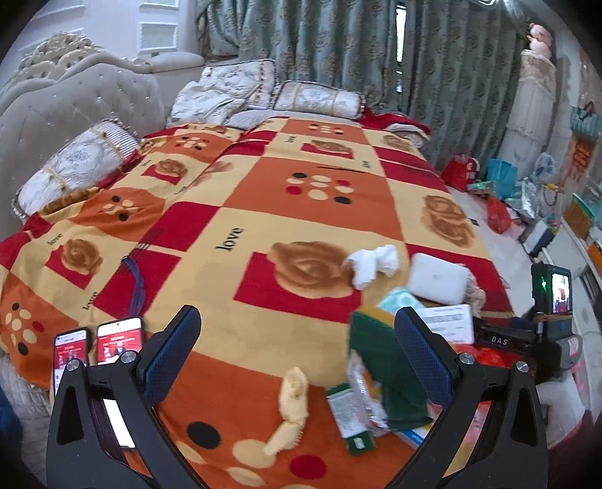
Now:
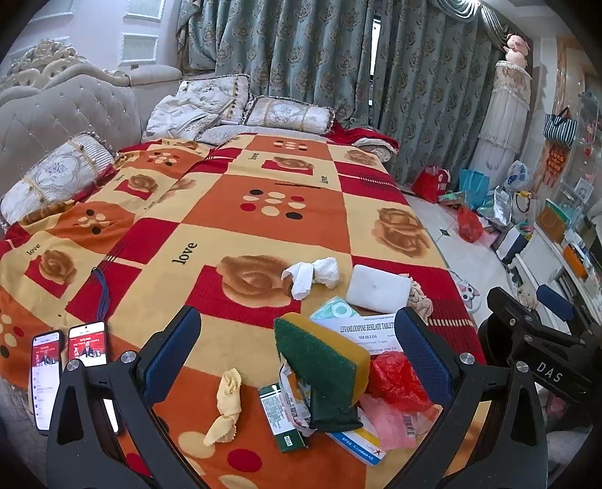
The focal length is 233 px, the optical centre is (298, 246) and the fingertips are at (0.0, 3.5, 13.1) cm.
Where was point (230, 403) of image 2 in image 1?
[296, 407]
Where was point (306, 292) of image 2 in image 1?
[370, 282]
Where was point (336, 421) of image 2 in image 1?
[408, 419]
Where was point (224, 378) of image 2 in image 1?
[286, 379]
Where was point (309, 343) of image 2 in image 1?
[389, 338]
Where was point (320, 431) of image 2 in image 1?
[393, 431]
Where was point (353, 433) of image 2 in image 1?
[423, 430]
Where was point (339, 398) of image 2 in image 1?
[414, 395]
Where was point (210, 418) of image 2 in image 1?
[272, 424]
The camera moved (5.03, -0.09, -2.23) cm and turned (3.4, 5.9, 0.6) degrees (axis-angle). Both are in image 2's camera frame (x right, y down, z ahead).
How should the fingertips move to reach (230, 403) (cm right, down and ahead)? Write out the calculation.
Match in image 1: (296, 407)
Lens distortion: too large to triangulate
Estimated depth: about 18.3 cm
Right of the camera: about -6.7 cm
Down from the camera: about 15.4 cm
Offset = (right, down, depth) - fingertips = (-6.7, 15.4, 18.3) - (0.0, 3.5, 13.1) = (-6.7, 11.9, 5.2) cm
Would closing now pinch that exact spot? no
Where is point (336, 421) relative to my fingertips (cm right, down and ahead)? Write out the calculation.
Match in image 1: (408, 419)
Lens distortion: too large to triangulate
Estimated depth: about 16.6 cm
Right of the camera: about 3.5 cm
Down from the camera: about 16.0 cm
Offset = (right, down, depth) - fingertips = (3.5, 16.0, 16.6) - (0.0, 3.5, 13.1) = (3.5, 12.5, 3.5) cm
Would closing now pinch that exact spot? no
